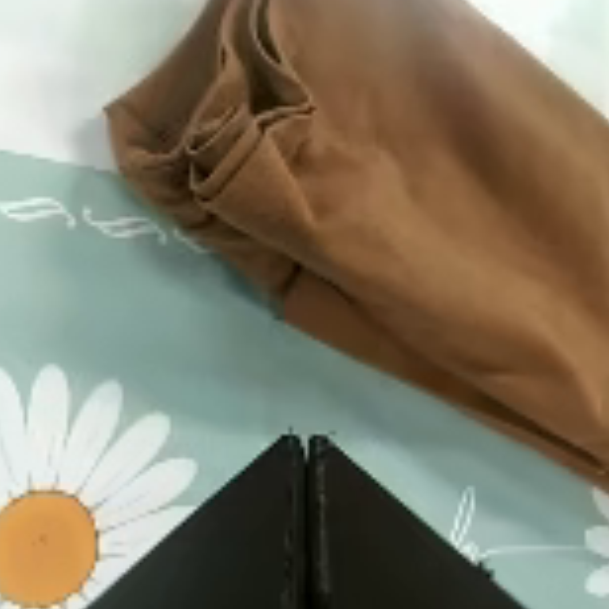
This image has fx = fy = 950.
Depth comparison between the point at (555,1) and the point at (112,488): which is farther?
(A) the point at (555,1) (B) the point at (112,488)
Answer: A
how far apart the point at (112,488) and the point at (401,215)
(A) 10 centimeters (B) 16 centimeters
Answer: B
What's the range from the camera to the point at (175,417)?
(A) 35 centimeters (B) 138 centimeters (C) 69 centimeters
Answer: A
